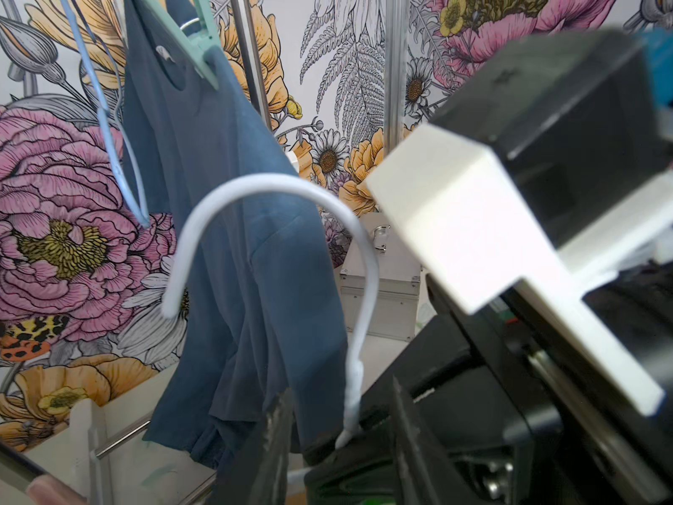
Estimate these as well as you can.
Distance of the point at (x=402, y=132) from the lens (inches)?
29.7 inches from the camera.
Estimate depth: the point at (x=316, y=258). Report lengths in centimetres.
I'd estimate 15.8 centimetres.
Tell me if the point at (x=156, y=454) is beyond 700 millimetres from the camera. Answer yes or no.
no
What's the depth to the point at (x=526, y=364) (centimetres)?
9.4 centimetres, roughly.
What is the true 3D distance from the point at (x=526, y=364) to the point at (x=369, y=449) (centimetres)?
About 6.1 centimetres, straight-line.
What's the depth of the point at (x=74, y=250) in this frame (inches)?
I'd estimate 18.1 inches.
